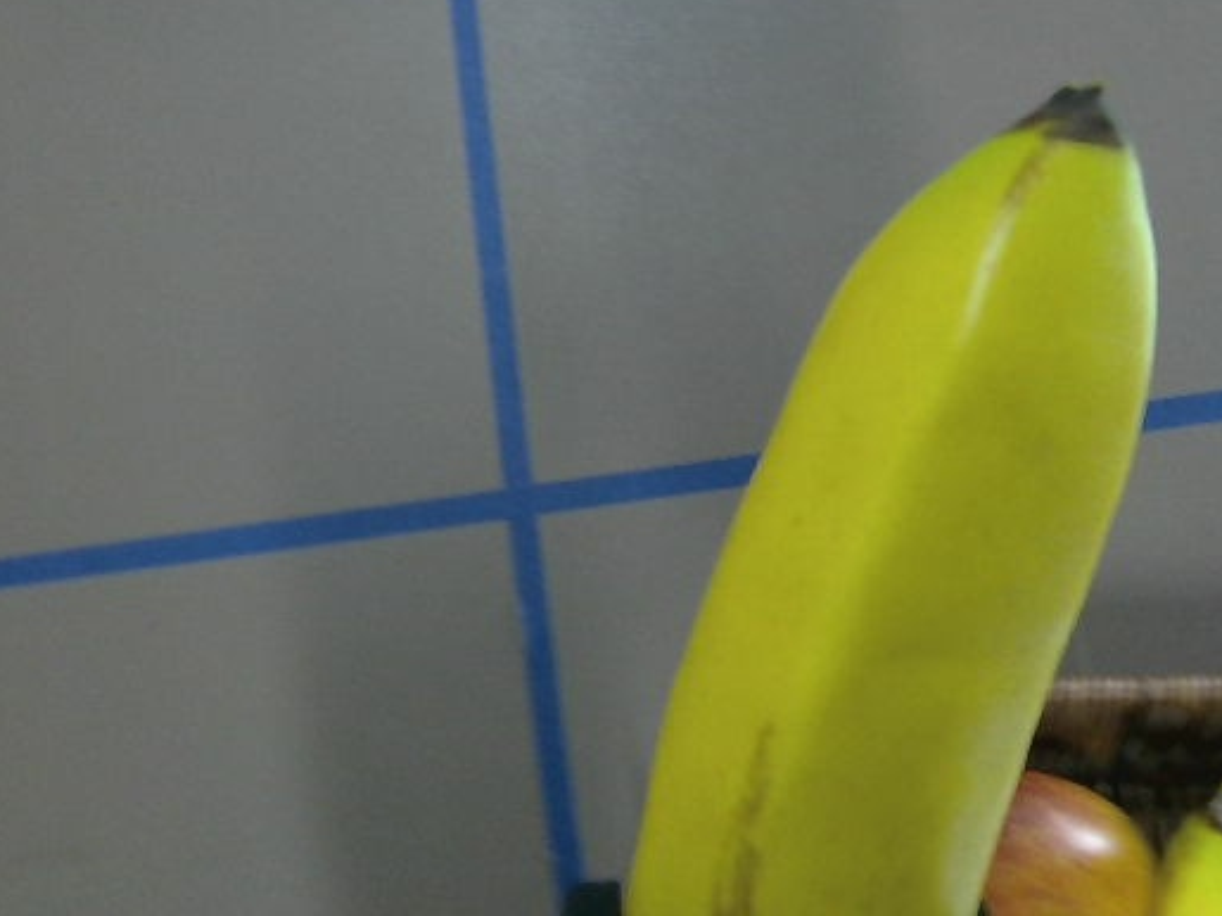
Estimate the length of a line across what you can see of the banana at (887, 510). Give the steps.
Real span ≈ 3.4 cm
Opposite edges: (758, 465), (1087, 581)
Apparent span = √((1087 − 758)² + (581 − 465)²) = 349 px
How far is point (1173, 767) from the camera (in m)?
0.33
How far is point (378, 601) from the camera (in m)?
0.36
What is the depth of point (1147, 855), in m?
0.29
